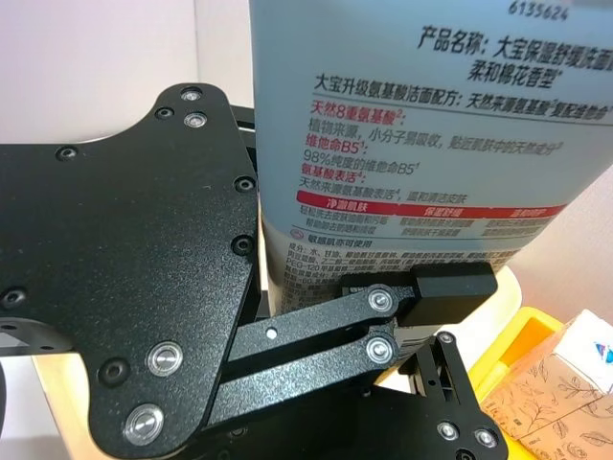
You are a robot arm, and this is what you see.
| distance camera to the point at (x=61, y=316) | 2.5 in |
| est. distance the point at (x=55, y=433) to the point at (x=61, y=316) | 11.0 in |
| the point at (x=540, y=242) distance to camera | 12.6 in |
| range delta the point at (x=55, y=433) minus the point at (x=55, y=287) | 7.9 in |
| the point at (x=537, y=179) depth estimate | 2.6 in |
| distance from the point at (x=537, y=179) to the point at (x=55, y=287) | 3.5 in |
| the point at (x=582, y=313) vs the point at (x=326, y=359) closest | the point at (x=326, y=359) |
